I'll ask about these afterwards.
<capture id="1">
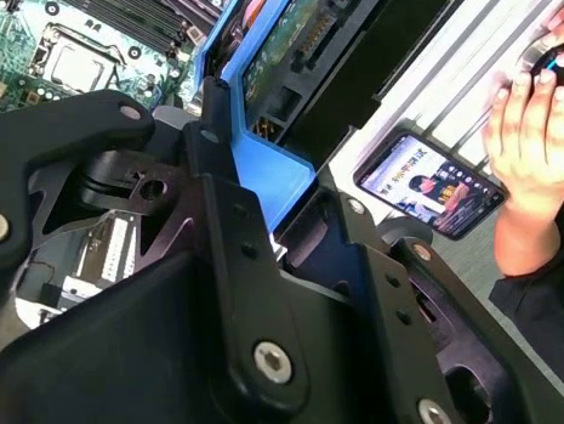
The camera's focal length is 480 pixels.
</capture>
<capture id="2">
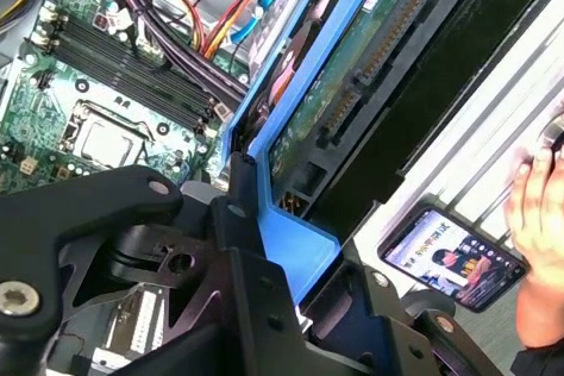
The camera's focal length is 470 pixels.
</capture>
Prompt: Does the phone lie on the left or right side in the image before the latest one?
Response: right

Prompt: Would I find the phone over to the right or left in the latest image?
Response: right

